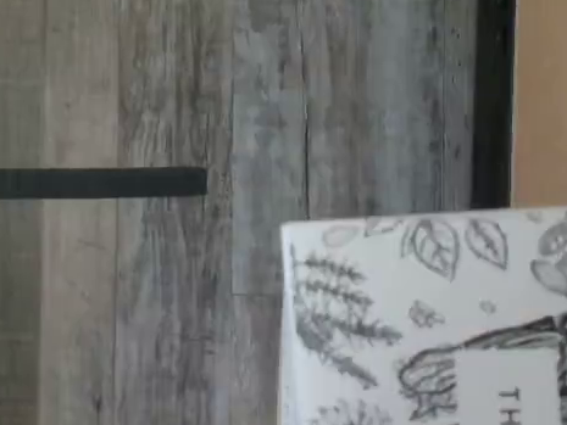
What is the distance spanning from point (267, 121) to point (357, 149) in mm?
60

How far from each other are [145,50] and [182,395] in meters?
0.217

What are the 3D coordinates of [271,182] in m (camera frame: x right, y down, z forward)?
(-0.008, -0.019, 0.464)

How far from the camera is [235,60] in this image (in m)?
0.469

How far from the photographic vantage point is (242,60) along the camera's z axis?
46.9 centimetres

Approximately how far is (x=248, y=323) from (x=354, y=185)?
0.360 ft

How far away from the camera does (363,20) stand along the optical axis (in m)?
0.474

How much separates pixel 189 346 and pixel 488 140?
223 millimetres

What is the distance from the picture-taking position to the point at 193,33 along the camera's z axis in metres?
0.469

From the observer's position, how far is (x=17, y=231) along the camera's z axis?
0.458 meters

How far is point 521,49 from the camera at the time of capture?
0.402 meters

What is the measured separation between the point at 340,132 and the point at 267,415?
18.4 centimetres

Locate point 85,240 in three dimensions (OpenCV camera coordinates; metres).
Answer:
(-0.124, 0.018, 0.459)

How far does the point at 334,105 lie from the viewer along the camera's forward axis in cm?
47.0

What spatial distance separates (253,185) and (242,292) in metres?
0.068

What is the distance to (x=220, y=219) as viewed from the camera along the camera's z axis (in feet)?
1.514

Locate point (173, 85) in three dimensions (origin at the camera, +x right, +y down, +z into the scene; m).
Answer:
(-0.069, -0.080, 0.467)

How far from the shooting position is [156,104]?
18.33 inches
